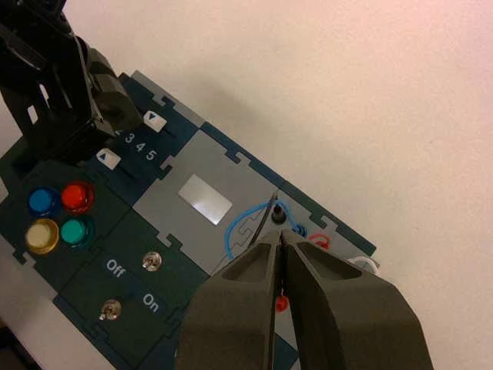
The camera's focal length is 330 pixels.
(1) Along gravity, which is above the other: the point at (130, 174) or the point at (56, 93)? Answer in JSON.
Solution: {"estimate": "point at (56, 93)"}
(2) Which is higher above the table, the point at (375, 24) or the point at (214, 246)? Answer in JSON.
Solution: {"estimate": "point at (214, 246)"}
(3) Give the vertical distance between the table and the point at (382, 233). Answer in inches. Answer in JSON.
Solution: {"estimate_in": 0.0}
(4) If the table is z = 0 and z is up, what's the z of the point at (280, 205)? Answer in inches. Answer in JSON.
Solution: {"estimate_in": 3.8}
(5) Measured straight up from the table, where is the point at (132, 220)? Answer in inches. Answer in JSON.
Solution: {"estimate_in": 3.4}
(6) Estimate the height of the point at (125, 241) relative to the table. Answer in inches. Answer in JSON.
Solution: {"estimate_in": 3.4}
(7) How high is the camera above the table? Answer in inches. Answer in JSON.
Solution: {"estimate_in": 14.8}
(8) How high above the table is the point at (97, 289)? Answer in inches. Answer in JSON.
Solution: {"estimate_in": 3.4}
